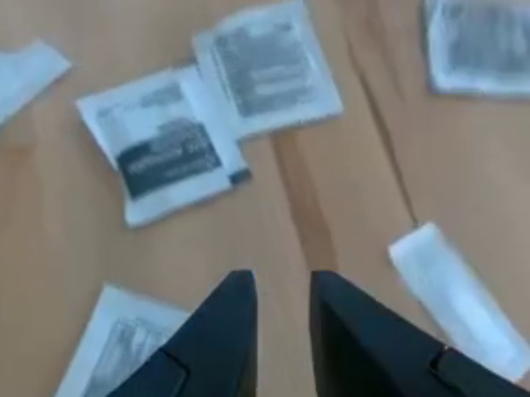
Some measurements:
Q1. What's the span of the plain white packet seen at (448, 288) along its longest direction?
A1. Around 0.061 meters long.

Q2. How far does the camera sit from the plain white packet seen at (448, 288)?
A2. Its depth is about 0.218 meters.

